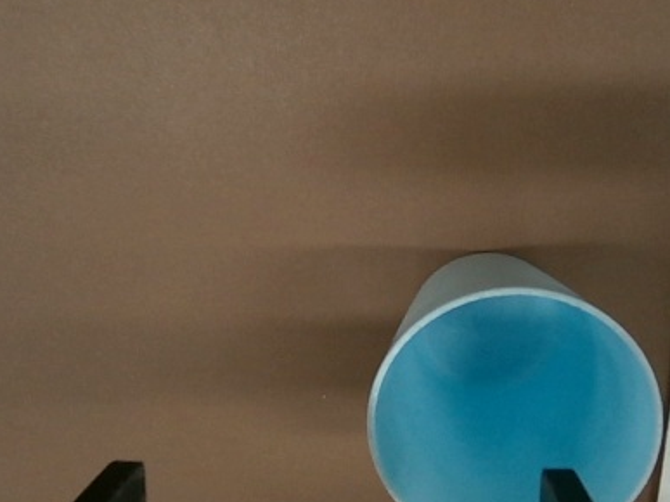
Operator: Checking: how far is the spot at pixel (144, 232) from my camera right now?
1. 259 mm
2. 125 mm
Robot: 1
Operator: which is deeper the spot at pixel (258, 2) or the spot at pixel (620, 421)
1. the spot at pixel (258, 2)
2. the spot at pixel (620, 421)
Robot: 1
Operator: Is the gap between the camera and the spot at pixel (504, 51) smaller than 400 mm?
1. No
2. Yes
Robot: 2
